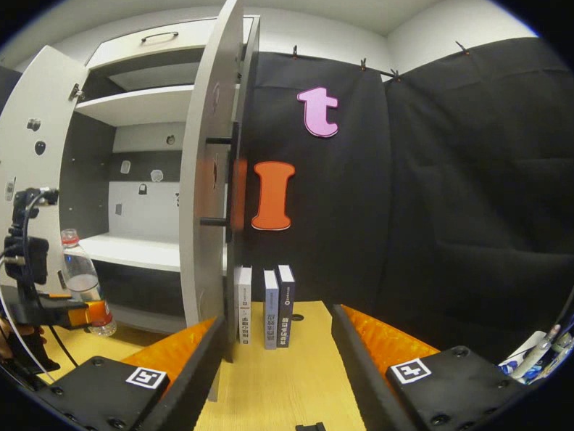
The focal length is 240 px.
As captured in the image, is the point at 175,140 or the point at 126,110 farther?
the point at 175,140

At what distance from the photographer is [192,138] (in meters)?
0.198

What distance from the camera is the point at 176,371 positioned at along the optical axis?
70mm

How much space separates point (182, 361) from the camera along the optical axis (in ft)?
0.263

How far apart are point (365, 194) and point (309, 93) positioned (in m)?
0.573

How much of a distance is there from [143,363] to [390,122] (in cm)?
125.5

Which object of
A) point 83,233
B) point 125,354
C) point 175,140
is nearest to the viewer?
point 125,354

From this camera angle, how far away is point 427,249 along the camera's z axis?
840 millimetres

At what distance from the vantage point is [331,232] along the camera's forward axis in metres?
0.976

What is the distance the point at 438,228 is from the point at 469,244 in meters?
0.161

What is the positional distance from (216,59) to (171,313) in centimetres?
67.2

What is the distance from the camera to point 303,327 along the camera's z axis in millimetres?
772

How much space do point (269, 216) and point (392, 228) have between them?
570 millimetres

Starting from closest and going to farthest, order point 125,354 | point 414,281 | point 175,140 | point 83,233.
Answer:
point 125,354 < point 83,233 < point 175,140 < point 414,281

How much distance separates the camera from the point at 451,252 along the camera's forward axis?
737 mm

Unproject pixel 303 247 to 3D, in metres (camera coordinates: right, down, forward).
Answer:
(0.070, 0.155, 0.968)

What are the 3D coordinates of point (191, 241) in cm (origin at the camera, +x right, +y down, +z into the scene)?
(-9.2, 2.8, 20.9)

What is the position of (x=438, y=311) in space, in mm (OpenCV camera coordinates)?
(650, 454, 743)

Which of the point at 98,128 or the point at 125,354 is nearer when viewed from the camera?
the point at 125,354

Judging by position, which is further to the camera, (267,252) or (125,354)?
(267,252)

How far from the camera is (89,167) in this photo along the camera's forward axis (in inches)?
20.00

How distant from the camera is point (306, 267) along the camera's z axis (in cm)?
97.8

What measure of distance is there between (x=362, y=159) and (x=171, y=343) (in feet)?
3.354
